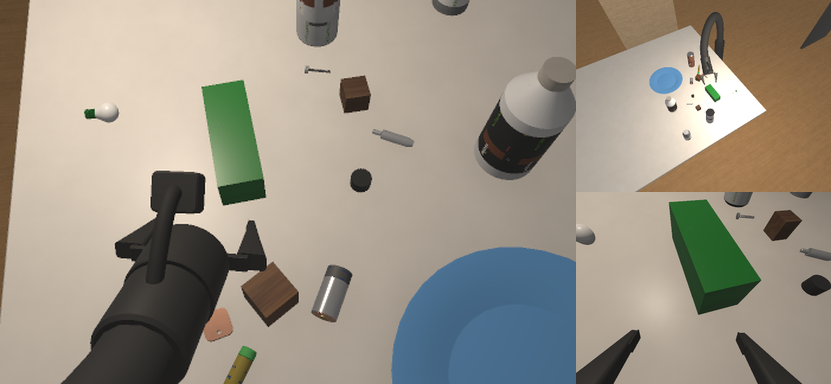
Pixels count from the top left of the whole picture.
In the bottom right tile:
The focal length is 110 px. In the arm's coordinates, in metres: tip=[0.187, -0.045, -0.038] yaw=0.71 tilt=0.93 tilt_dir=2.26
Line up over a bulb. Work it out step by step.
Bulb: pixel (577, 234)
Going straight down, the gripper lands at: (688, 337)
Error right in the image ≈ -0.139 m
Error up in the image ≈ 0.116 m
Image right, in the arm's axes = (cos(yaw), sin(yaw)) = (cos(0.71), sin(0.71)) = (0.758, 0.652)
Image up, in the arm's axes = (-sin(yaw), cos(yaw)) = (-0.652, 0.758)
Move = error right × image right + error up × image up = -0.139 × (0.758, 0.652) + 0.116 × (-0.652, 0.758) = (-0.181, -0.003) m
New position = tip + move = (0.187, -0.045) + (-0.181, -0.003) = (0.006, -0.048) m
Distance to move = √((-0.181)² + (-0.003)²) = 0.181 m
Lined up before moving (within 0.02 m)? 0.181 ≥ 0.02, so no
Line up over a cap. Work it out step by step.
Cap: pixel (816, 285)
Going straight down, the gripper lands at: (688, 337)
Error right in the image ≈ 0.150 m
Error up in the image ≈ 0.061 m
Image right, in the arm's axes = (cos(yaw), sin(yaw)) = (cos(0.71), sin(0.71)) = (0.758, 0.652)
Image up, in the arm's axes = (-sin(yaw), cos(yaw)) = (-0.652, 0.758)
Move = error right × image right + error up × image up = 0.150 × (0.758, 0.652) + 0.061 × (-0.652, 0.758) = (0.074, 0.144) m
New position = tip + move = (0.187, -0.045) + (0.074, 0.144) = (0.261, 0.099) m
Distance to move = √(0.074² + 0.144²) = 0.162 m
Lined up before moving (within 0.02 m)? 0.162 ≥ 0.02, so no
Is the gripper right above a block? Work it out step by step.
Block: pixel (710, 257)
Going straight down, the gripper lands at: (688, 337)
Error right in the image ≈ 0.016 m
Error up in the image ≈ 0.060 m
Image right, in the arm's axes = (cos(yaw), sin(yaw)) = (cos(0.71), sin(0.71)) = (0.758, 0.652)
Image up, in the arm's axes = (-sin(yaw), cos(yaw)) = (-0.652, 0.758)
Move = error right × image right + error up × image up = 0.016 × (0.758, 0.652) + 0.060 × (-0.652, 0.758) = (-0.027, 0.056) m
New position = tip + move = (0.187, -0.045) + (-0.027, 0.056) = (0.160, 0.011) m
Distance to move = √((-0.027)² + 0.056²) = 0.062 m
Lined up (within 0.02 m)? 0.062 ≥ 0.02, so no
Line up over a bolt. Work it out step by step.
Bolt: pixel (743, 216)
Going straight down, the gripper lands at: (688, 337)
Error right in the image ≈ 0.095 m
Error up in the image ≈ 0.215 m
Image right, in the arm's axes = (cos(yaw), sin(yaw)) = (cos(0.71), sin(0.71)) = (0.758, 0.652)
Image up, in the arm's axes = (-sin(yaw), cos(yaw)) = (-0.652, 0.758)
Move = error right × image right + error up × image up = 0.095 × (0.758, 0.652) + 0.215 × (-0.652, 0.758) = (-0.068, 0.225) m
New position = tip + move = (0.187, -0.045) + (-0.068, 0.225) = (0.119, 0.180) m
Distance to move = √((-0.068)² + 0.225²) = 0.235 m
Lined up before moving (within 0.02 m)? 0.235 ≥ 0.02, so no
